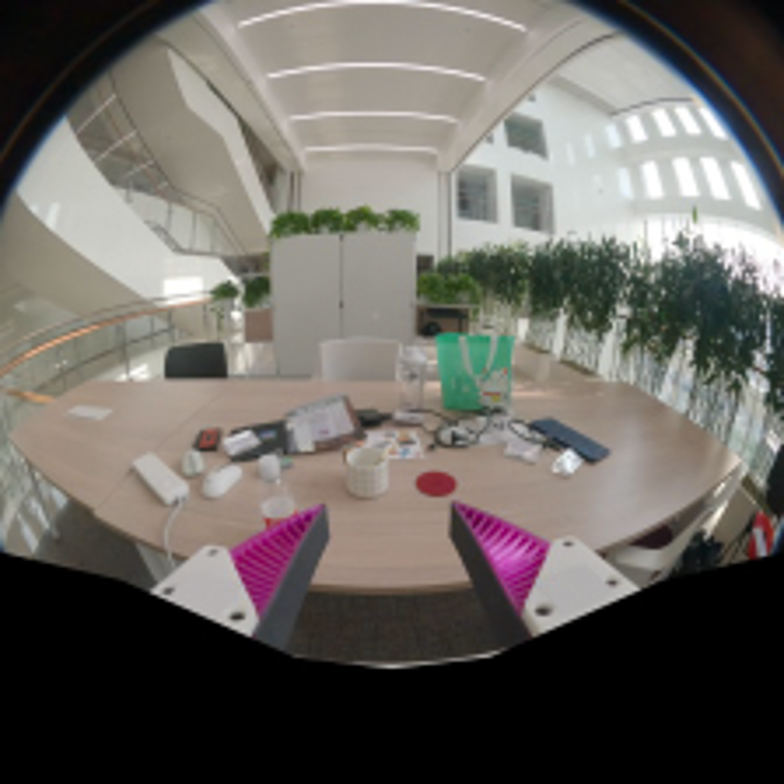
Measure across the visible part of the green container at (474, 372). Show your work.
Actual span ≈ 23.1 cm
Edges: (439, 371), (509, 371)
Span in pixels = 509 - 439 = 70 px
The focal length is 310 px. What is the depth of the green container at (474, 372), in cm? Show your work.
Depth = focal length * actual span / span in pixels = 310 * 23.1 / 70 = 102.3 cm
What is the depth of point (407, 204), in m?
6.784
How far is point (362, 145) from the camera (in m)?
5.816
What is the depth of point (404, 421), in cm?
92.4
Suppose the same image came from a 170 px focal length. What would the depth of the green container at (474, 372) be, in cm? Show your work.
Depth = focal length * actual span / span in pixels = 170 * 23.1 / 70 = 56.1 cm
